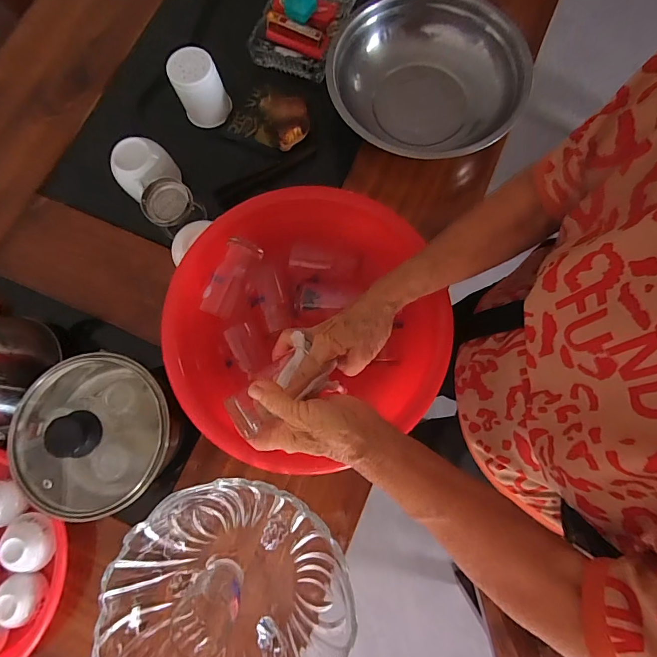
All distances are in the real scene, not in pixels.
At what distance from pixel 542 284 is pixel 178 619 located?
0.482m

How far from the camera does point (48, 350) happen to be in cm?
51.4

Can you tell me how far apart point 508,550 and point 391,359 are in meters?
0.227

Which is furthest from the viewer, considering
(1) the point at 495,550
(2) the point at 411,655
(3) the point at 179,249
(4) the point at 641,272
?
(2) the point at 411,655

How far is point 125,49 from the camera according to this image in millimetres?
639

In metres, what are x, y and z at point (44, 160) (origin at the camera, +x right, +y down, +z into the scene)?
(-0.403, -0.241, 0.567)

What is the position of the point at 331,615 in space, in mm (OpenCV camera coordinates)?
(5, 282, 404)

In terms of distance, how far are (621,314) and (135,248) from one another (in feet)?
1.809

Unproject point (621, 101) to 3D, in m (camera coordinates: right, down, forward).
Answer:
(0.201, -0.156, 0.256)

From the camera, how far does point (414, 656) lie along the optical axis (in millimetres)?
1125

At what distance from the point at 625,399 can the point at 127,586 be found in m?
0.466

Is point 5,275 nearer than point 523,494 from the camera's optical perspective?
No

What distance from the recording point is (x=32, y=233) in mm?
558

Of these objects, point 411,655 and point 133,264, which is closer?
point 133,264

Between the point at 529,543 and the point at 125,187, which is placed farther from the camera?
the point at 125,187

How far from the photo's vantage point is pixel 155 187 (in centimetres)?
49.7

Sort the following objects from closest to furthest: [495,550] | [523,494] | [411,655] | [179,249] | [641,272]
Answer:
[641,272] → [495,550] → [523,494] → [179,249] → [411,655]

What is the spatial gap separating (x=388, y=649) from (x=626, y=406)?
3.949 ft

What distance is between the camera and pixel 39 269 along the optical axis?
1.797 feet

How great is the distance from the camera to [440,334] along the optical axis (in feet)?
1.354

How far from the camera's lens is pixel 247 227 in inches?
17.84

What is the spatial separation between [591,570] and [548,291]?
0.190m

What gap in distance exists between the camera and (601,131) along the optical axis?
26.8cm
